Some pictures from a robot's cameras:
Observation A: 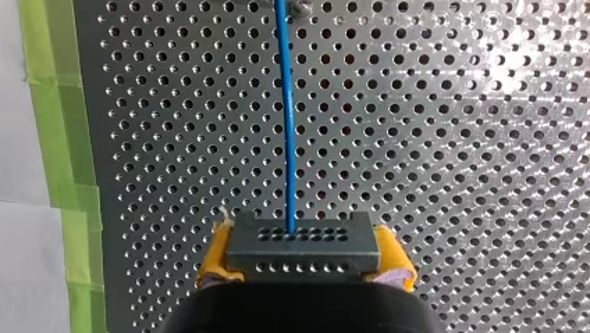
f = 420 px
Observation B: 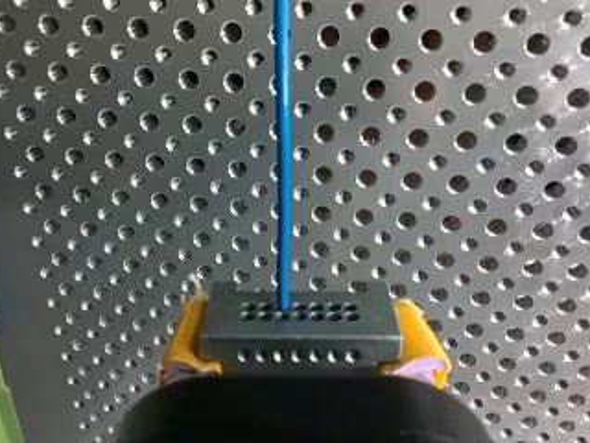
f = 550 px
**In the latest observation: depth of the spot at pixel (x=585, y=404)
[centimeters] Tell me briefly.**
Roughly 29.8 centimetres.

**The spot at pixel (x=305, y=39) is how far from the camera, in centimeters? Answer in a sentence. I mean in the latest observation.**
The depth is 22.9 centimetres.

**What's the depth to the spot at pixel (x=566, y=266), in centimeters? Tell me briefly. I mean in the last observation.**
Roughly 26.1 centimetres from the viewpoint.

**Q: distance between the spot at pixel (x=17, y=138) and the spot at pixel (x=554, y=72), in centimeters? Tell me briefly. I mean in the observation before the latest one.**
Looks like 47.4 centimetres.

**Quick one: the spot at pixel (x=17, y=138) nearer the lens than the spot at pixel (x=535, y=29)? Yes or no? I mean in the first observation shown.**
no

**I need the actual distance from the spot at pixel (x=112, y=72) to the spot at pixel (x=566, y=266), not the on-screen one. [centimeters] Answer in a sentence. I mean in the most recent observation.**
I'd say 22.5 centimetres.

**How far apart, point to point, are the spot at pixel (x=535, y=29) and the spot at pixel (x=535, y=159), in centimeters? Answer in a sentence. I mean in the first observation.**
I'd say 10.7 centimetres.

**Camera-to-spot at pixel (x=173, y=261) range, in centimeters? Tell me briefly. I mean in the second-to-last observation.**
41.7 centimetres, roughly.

